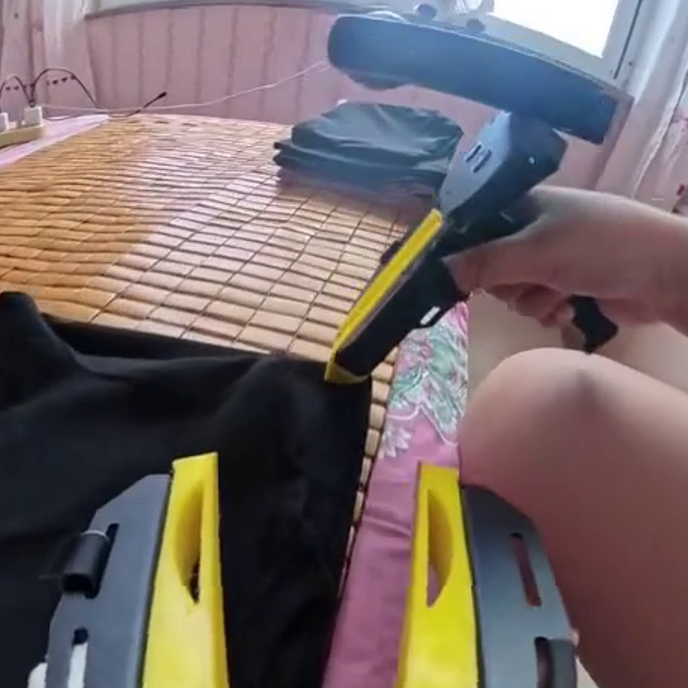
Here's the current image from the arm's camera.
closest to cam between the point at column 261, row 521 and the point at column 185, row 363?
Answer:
the point at column 261, row 521
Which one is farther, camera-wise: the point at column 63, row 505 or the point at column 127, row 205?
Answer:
the point at column 127, row 205
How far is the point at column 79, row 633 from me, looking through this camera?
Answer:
~5.7 centimeters
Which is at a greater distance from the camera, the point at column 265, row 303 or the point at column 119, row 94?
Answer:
the point at column 119, row 94
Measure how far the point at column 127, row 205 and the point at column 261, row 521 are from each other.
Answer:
~53.5 centimeters
